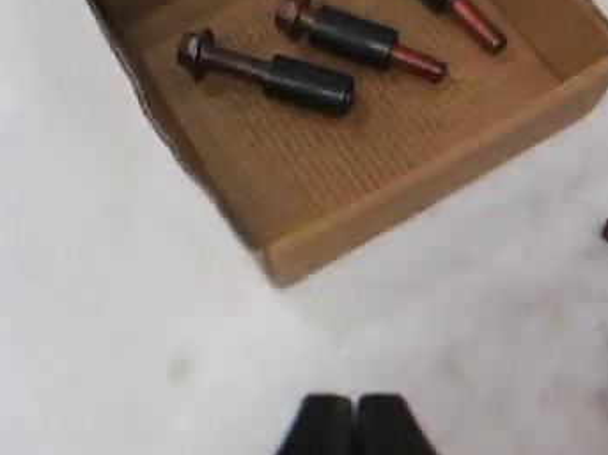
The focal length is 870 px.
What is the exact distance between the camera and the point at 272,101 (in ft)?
1.194

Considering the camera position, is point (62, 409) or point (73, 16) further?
point (73, 16)

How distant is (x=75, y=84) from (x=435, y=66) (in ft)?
0.496

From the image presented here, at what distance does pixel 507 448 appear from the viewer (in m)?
0.304

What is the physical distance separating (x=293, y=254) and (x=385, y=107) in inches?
3.52

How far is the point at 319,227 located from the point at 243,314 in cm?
5.6

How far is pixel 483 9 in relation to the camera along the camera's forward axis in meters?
0.364

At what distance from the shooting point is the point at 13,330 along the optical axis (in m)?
0.335

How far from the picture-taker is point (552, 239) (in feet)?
1.094

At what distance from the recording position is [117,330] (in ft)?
1.088

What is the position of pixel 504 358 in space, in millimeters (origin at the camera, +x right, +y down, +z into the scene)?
(73, 48, 317)

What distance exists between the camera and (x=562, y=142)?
1.145ft

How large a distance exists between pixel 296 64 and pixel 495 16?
0.289ft

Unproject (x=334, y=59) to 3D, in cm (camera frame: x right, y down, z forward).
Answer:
(1.3, -7.1, 36.9)

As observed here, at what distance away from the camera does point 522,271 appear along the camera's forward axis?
0.329 m

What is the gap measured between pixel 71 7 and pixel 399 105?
0.151m

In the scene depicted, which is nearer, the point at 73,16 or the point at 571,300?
the point at 571,300

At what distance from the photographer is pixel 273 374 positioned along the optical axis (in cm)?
32.1

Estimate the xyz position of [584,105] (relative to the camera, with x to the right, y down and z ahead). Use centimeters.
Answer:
(10.8, -4.7, 33.3)

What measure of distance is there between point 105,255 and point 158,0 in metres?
0.118
